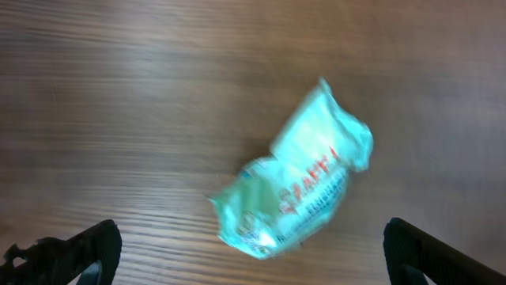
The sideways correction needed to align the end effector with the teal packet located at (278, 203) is 0.015 meters to the right.
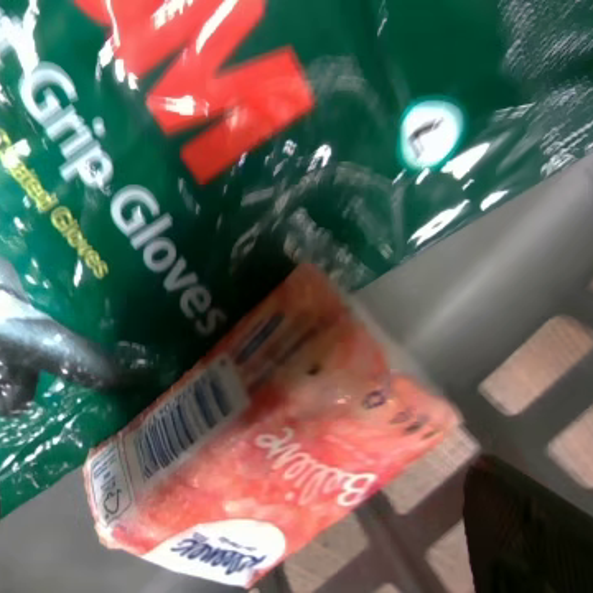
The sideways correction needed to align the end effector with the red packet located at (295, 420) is 0.013 meters to the right.
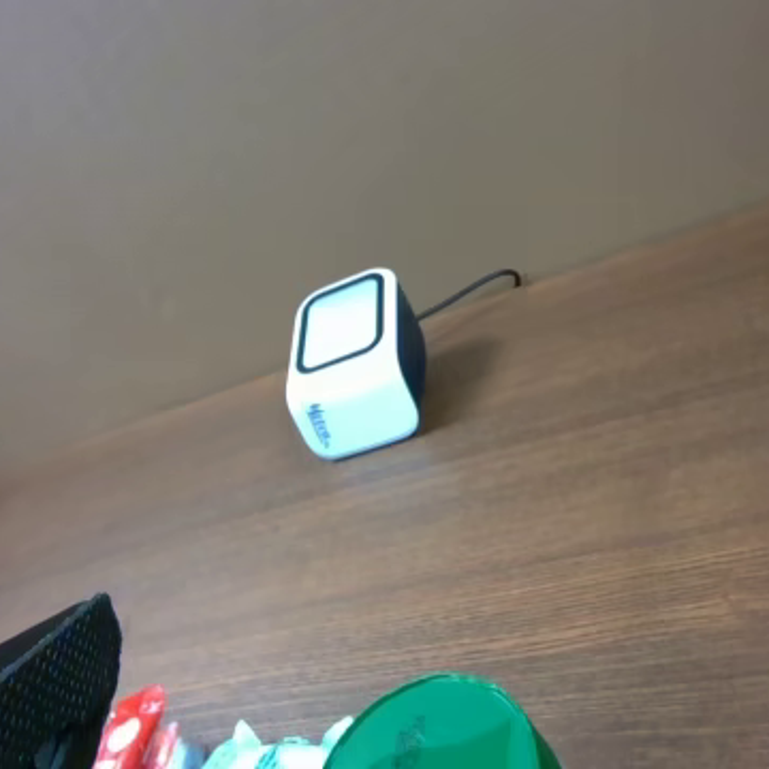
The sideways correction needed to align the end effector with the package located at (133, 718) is 0.142 meters to the left.
